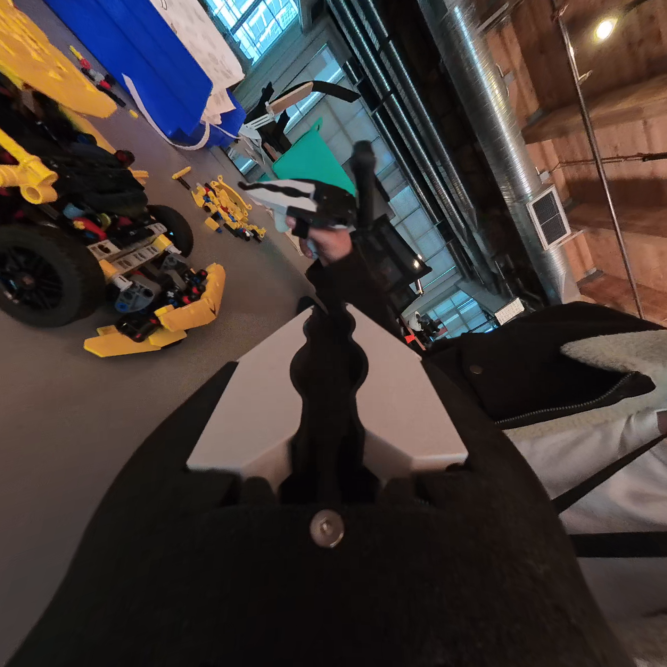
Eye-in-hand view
Prompt: How far into the scene is the spot at pixel (447, 5), counting from the camera? Reply in plain English.
Response: Looks like 2.47 m.

Prompt: Which is the more distant of the spot at pixel (216, 413) and the spot at pixel (611, 230)? Reply in plain English.
Response: Farther: the spot at pixel (611, 230)

Prompt: the depth at the spot at pixel (486, 138)? Reply in plain English.
Response: Maybe 3.22 m.

Prompt: What's the z-distance of the spot at pixel (461, 460) from the camera? Reply in plain English.
Response: Close to 0.07 m.

Prompt: Give me the depth of the spot at pixel (493, 191). Reply in plain English.
Response: Approximately 4.67 m.

Prompt: If I drew a straight line from the spot at pixel (486, 138) to the spot at pixel (611, 230), how long would it be? Reply in plain English.
Response: About 1.74 m, straight-line.

Prompt: Depth of the spot at pixel (72, 416) from the viewer? Reply in plain English.
Response: It's 0.12 m away.

Prompt: I want to know how far the spot at pixel (216, 413) is from the spot at pixel (72, 416). Reply in plain English.
Response: About 0.09 m.

